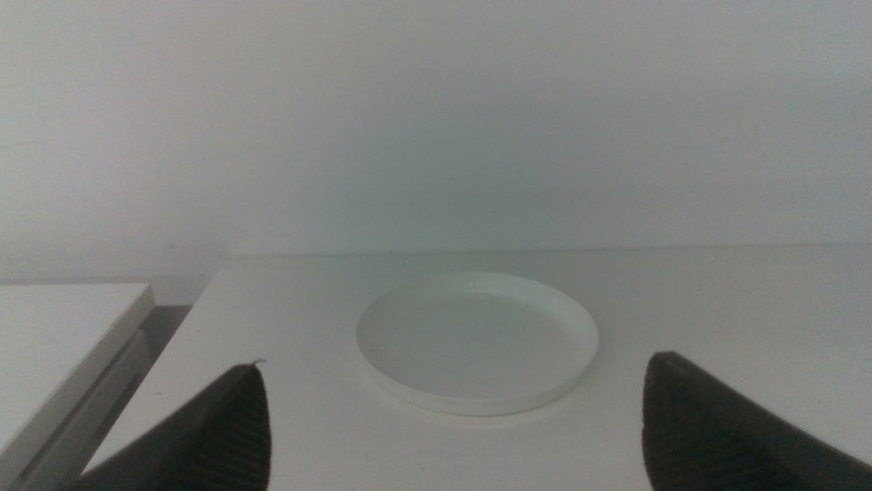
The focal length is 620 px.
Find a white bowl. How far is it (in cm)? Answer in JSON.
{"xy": [476, 340], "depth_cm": 48.2}
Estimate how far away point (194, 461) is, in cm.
8.7
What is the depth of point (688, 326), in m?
0.501
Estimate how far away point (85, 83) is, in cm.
56.8
